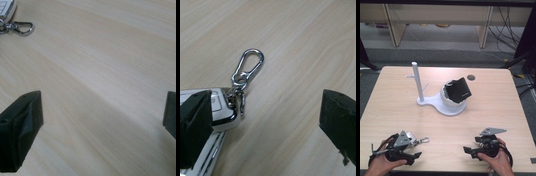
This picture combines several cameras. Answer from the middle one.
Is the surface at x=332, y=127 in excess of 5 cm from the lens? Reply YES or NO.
YES

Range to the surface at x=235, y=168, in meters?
0.116 m

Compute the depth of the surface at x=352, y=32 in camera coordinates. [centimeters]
18.5 cm

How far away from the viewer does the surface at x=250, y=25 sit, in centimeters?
17.8 cm

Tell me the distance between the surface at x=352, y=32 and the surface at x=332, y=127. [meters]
0.144 m

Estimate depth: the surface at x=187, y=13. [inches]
7.1 in

